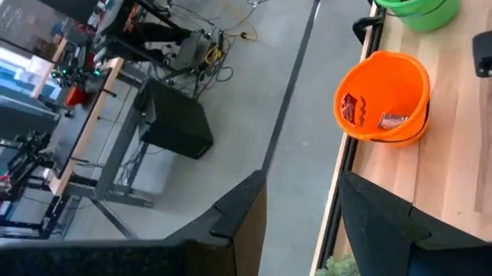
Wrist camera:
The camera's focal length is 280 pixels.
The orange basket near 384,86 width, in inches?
About 6.6 in
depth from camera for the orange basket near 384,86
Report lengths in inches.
About 22.3 in
